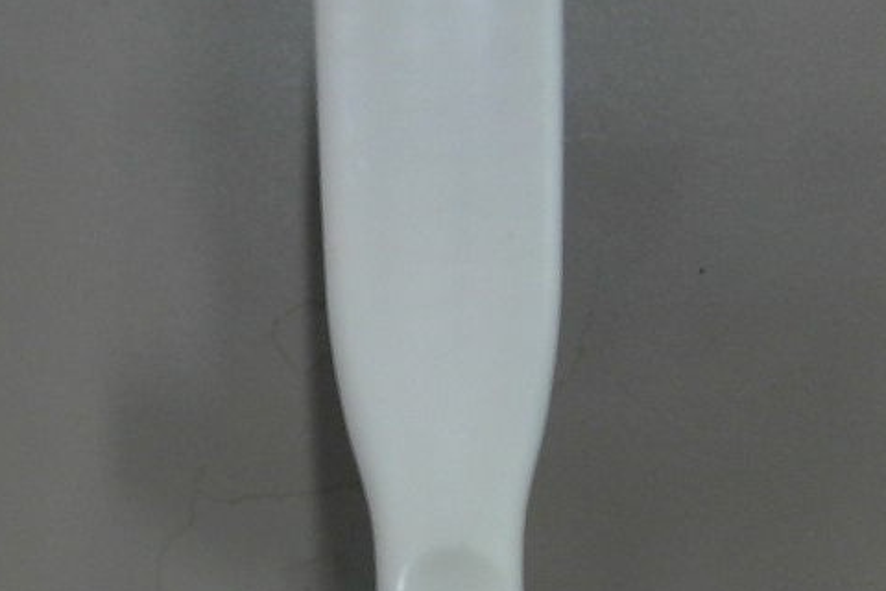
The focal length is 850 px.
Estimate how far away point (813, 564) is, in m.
0.219
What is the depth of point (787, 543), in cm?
21.9
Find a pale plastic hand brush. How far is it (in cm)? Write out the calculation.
Location: (438, 41)
Opposite edges: (342, 393), (549, 393)
Apparent size = 549 − 342 = 207 px
Actual size ≈ 3.1 cm
Depth = focal length × actual size ÷ apparent size = 850 × 3.1 ÷ 207 = 12.7 cm
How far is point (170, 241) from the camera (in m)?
0.219
